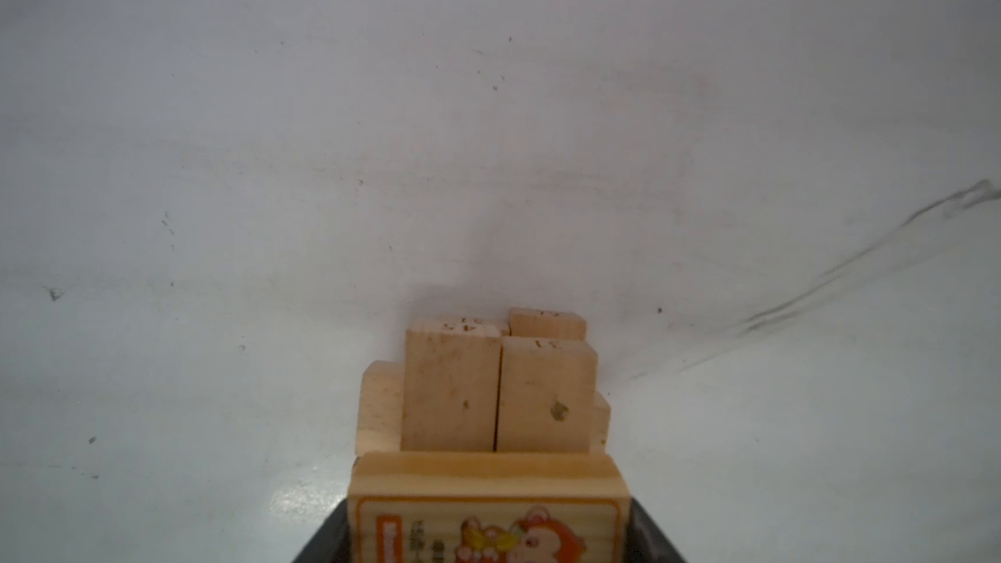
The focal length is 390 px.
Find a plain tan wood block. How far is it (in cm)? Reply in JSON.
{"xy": [547, 389], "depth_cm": 10.0}
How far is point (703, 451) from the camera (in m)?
0.148
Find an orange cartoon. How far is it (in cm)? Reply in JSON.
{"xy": [535, 554], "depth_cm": 8.4}
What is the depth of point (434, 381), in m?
0.100
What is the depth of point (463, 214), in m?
0.138
